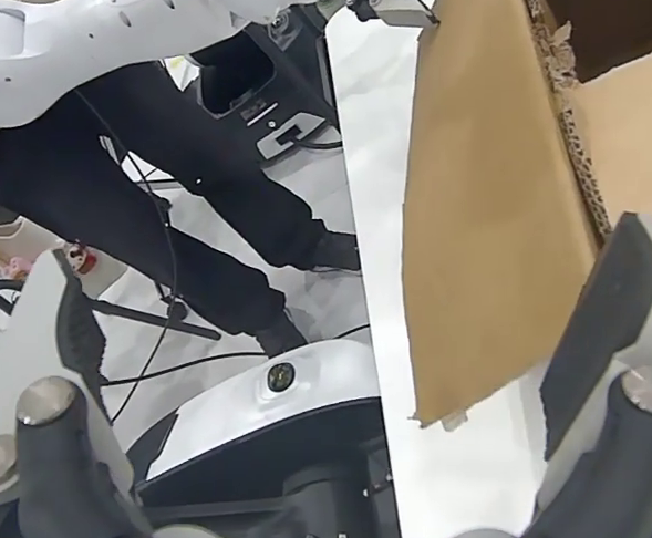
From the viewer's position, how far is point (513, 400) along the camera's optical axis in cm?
33.1

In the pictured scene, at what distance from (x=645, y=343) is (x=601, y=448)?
0.017 metres

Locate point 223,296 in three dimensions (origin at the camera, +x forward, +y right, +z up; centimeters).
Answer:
(119.1, -22.9, -7.7)

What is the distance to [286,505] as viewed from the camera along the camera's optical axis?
74.2 centimetres

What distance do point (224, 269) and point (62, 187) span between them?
1.225ft

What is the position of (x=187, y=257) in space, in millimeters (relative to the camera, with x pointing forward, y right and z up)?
(1122, -289, 6)

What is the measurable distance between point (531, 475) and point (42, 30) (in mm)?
552

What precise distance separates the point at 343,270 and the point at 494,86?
1.175 meters

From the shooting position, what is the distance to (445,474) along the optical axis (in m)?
0.332

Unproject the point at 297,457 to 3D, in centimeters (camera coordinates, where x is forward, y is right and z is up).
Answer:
(74.9, -4.2, -25.7)

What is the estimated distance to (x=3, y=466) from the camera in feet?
0.275

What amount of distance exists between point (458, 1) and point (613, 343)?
276mm

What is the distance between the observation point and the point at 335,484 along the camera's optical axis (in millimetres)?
736

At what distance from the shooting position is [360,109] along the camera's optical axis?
1.807ft

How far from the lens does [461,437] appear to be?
339 mm

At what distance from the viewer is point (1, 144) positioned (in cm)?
86.5

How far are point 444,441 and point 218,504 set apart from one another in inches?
19.50

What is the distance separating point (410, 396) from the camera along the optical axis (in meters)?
0.362
